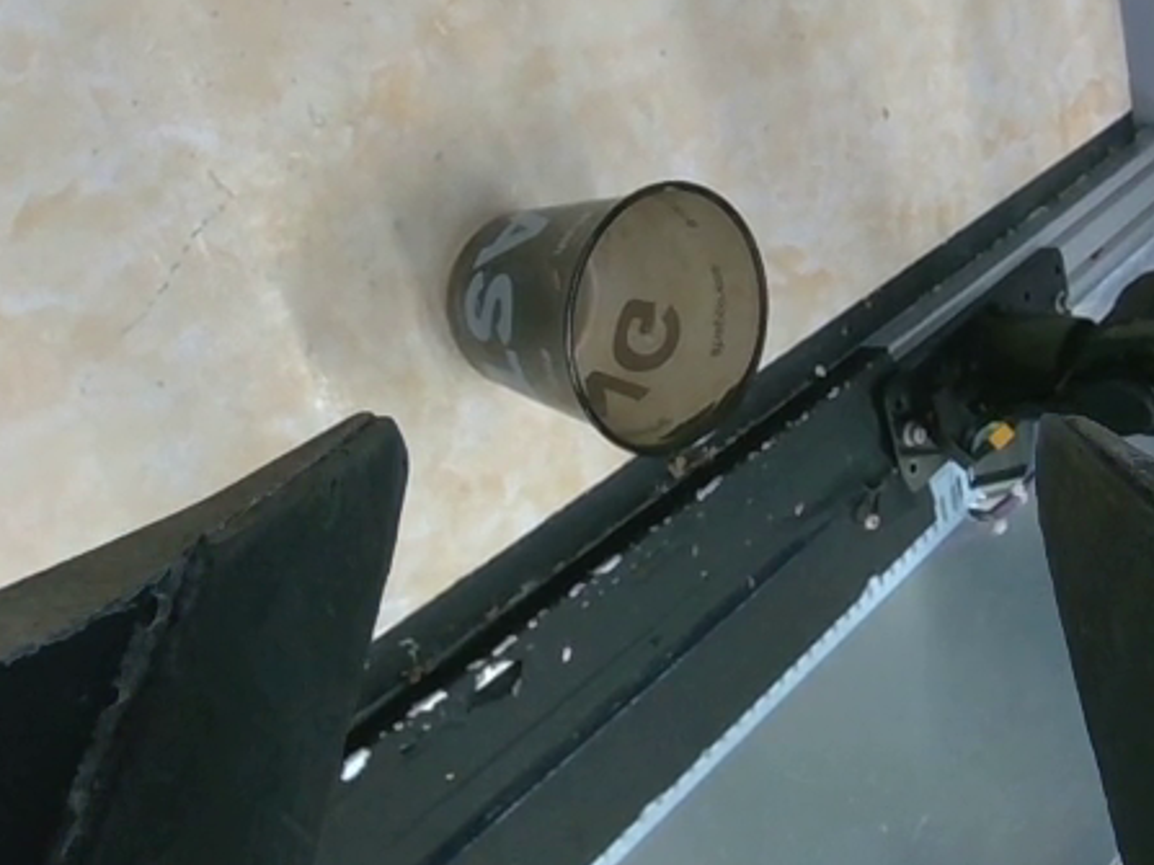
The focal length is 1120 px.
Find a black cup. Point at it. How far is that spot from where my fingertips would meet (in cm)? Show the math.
Where the fingertips would meet: at (712, 435), depth ≈ 14.9 cm
Black cup: at (659, 300), depth ≈ 41.5 cm
Forward = object depth - fingertip depth = 41.5 - 14.9 = 26.6 cm
Right of the fingertips ≈ -2.0 cm
Down from the fingertips ≈ -1.5 cm
Distance = √(forward² + right² + down²) = √(26.6² + (-2.0)² + (-1.5)²) = 26.7 cm
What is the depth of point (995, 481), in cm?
67.8
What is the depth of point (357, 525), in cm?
12.9
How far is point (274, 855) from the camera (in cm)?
10.5
